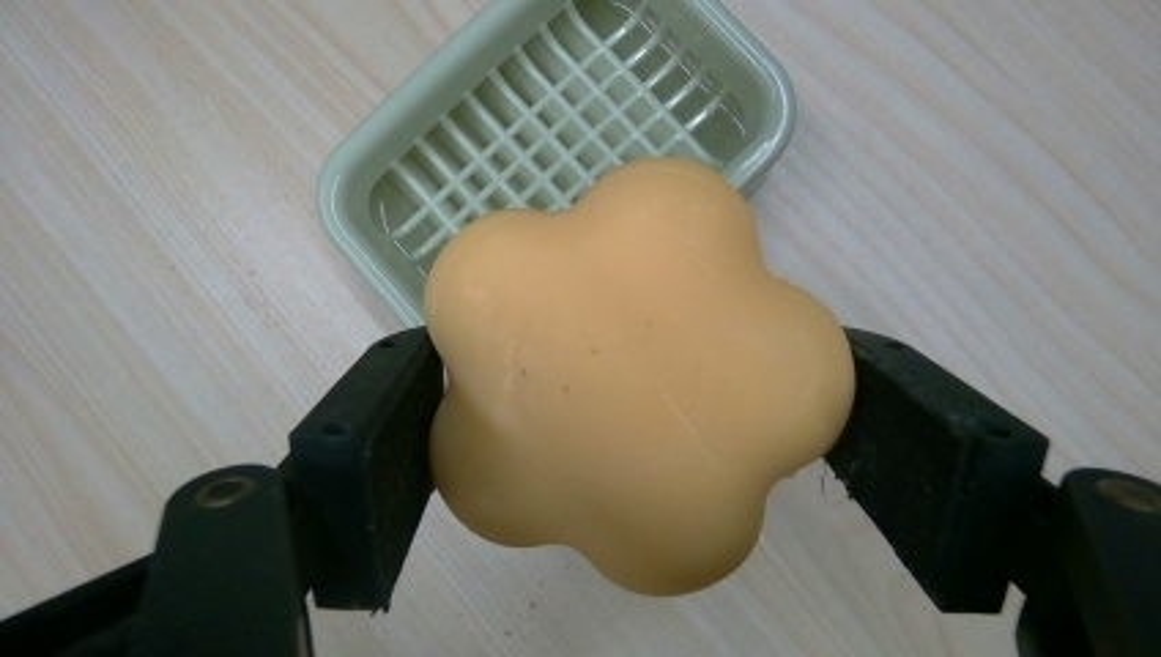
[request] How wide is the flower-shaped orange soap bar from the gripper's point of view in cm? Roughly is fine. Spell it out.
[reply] Five centimetres.
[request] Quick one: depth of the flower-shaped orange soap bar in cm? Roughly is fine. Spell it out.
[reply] Seven centimetres.
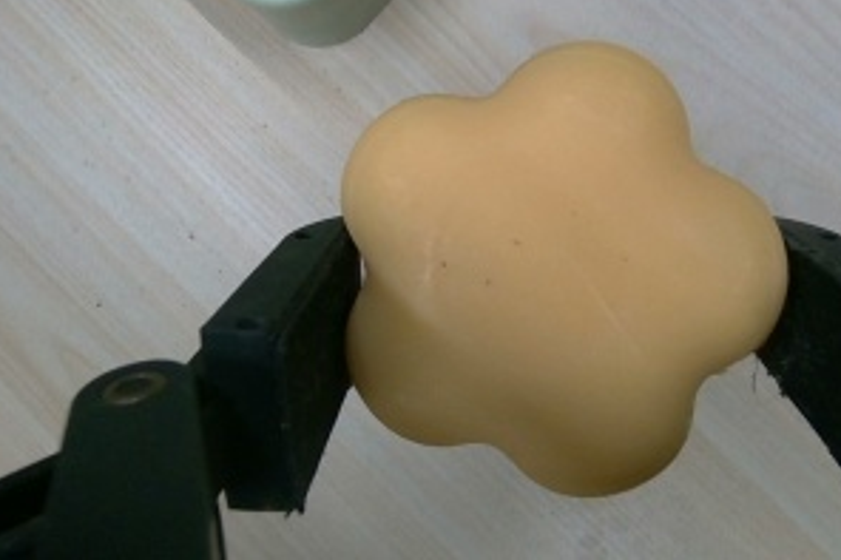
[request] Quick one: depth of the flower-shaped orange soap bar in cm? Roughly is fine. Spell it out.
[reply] Seven centimetres.
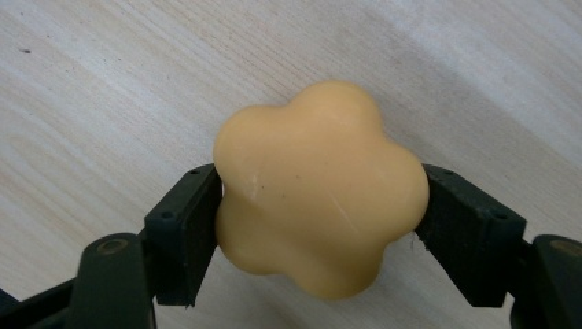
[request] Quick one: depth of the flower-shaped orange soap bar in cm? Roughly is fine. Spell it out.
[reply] Seven centimetres.
